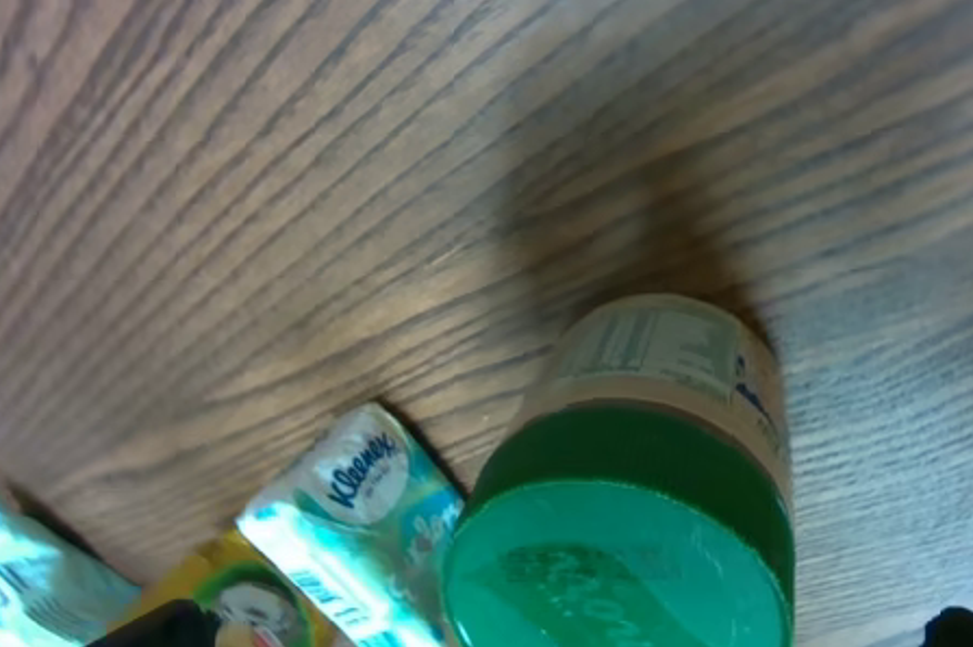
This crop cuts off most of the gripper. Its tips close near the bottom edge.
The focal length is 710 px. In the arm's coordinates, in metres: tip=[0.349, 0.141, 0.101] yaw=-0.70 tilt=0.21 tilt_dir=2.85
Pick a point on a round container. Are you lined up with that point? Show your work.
Round container: pixel (620, 567)
Going straight down, the gripper lands at: (616, 519)
Gap right in the picture ≈ 0.000 m
Gap up in the picture ≈ -0.011 m
Picture right, in the arm's axes = (cos(yaw), sin(yaw)) = (cos(-0.70), sin(-0.70)) = (0.765, -0.644)
Picture up, in the arm's axes = (-sin(yaw), cos(yaw)) = (0.644, 0.765)
Move = gap right * picture right + gap up * picture up = 0.000 * (0.765, -0.644) + (-0.011) * (0.644, 0.765) = (-0.007, -0.008) m
New position = tip + move = (0.349, 0.141) + (-0.007, -0.008) = (0.342, 0.133) m
Distance to move = sqrt((-0.007)^2 + (-0.008)^2) = 0.011 m
Lined up (within 0.02 m)? 0.011 < 0.02, so yes
